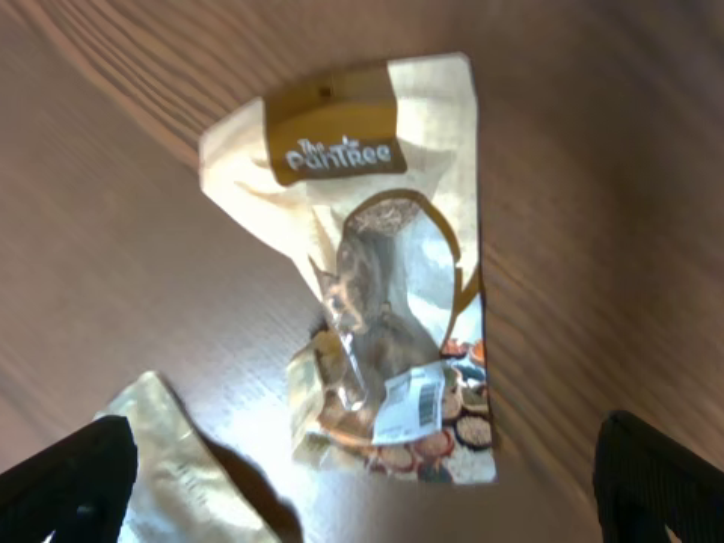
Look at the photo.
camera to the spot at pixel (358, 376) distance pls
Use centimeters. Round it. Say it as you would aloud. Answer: twenty-three centimetres
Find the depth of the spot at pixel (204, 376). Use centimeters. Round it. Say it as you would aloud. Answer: twenty-nine centimetres
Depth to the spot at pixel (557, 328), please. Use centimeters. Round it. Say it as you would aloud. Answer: twenty-eight centimetres
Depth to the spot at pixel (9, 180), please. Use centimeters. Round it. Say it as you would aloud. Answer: twenty-nine centimetres
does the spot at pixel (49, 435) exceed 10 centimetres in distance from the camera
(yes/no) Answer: yes
